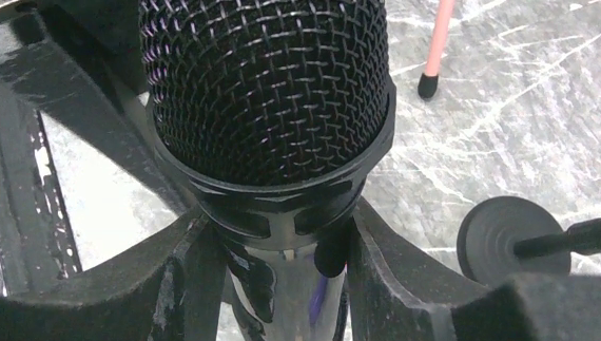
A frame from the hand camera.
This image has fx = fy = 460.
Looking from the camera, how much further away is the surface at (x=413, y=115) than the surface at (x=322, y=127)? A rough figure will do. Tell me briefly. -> I'd say 16 in.
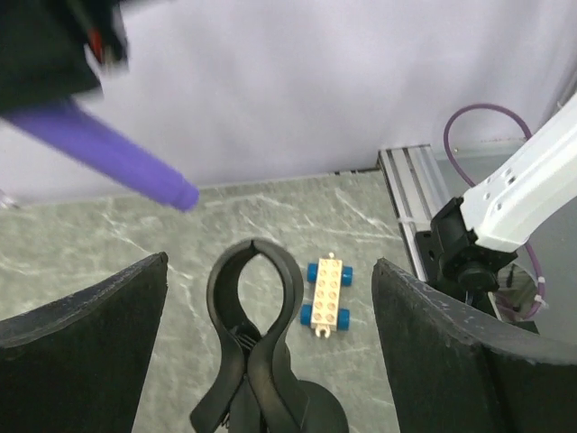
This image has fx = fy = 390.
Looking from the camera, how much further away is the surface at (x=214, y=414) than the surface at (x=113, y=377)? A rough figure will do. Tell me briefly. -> I'd say 3 in.
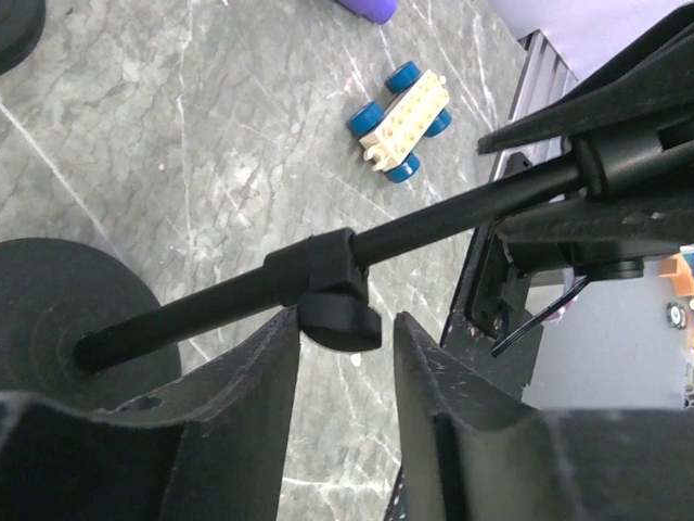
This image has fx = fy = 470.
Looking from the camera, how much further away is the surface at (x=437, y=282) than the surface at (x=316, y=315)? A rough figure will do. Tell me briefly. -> I'd say 10 in.
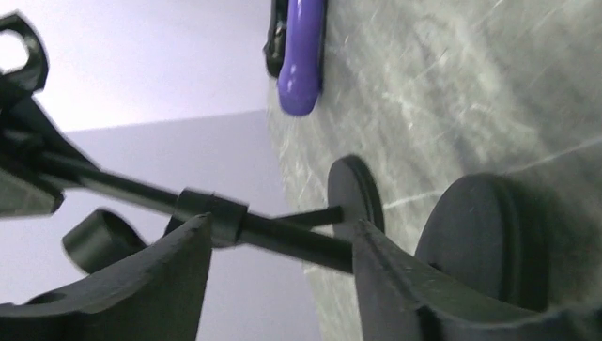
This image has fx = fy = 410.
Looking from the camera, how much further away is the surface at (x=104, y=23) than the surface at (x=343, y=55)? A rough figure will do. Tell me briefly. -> I'd say 9 in.
